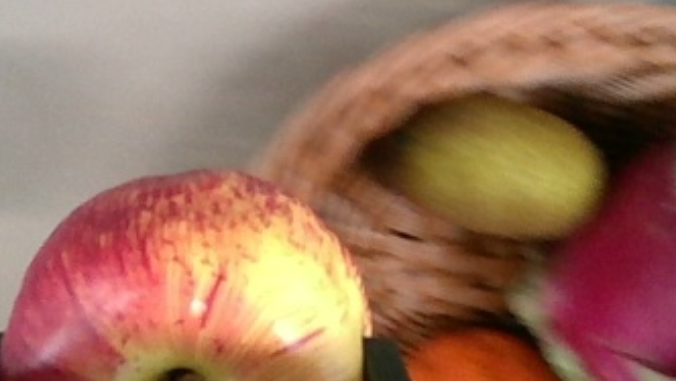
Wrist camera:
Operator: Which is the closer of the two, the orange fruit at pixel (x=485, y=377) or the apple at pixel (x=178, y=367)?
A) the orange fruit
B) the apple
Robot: B) the apple
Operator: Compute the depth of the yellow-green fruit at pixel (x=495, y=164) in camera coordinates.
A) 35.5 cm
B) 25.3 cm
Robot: B) 25.3 cm
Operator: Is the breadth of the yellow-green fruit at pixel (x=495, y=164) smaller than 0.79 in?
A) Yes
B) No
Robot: B) No
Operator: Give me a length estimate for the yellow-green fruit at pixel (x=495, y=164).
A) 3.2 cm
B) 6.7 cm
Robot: B) 6.7 cm
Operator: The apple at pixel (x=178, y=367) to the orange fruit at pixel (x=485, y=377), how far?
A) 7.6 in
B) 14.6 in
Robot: A) 7.6 in
